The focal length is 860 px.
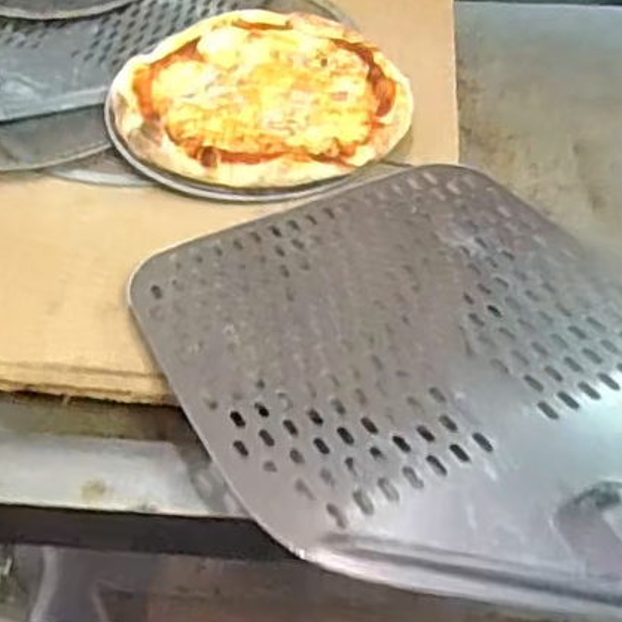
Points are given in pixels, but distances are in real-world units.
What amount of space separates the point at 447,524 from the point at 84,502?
219 mm

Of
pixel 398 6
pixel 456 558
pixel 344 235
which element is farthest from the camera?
pixel 398 6

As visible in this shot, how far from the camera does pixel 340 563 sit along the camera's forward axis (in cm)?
41.2

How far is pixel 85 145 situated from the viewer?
0.701 metres

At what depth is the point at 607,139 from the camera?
73.6 cm

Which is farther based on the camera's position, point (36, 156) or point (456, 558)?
point (36, 156)

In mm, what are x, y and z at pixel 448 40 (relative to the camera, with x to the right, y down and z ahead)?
(132, -259, 812)

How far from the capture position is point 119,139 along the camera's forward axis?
0.666m

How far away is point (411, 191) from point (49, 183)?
28.1 centimetres

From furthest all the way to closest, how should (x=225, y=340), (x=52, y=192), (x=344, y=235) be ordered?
(x=52, y=192) → (x=344, y=235) → (x=225, y=340)

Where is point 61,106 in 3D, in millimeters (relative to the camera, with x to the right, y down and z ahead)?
(-209, -171, 718)

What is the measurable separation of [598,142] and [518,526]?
0.430 metres

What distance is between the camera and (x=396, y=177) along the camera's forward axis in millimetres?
648

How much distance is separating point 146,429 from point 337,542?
0.577ft

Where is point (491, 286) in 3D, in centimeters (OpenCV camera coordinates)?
(11.7, -1.6, 55.6)

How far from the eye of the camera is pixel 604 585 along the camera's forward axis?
1.272ft

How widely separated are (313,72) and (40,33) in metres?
0.275

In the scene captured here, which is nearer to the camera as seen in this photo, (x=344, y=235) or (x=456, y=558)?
(x=456, y=558)

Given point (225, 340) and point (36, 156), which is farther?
point (36, 156)

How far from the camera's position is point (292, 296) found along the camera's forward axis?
55.8 centimetres

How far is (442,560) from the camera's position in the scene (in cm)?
40.8

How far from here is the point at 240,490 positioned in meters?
0.439

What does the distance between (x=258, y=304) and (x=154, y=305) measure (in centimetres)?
6.6
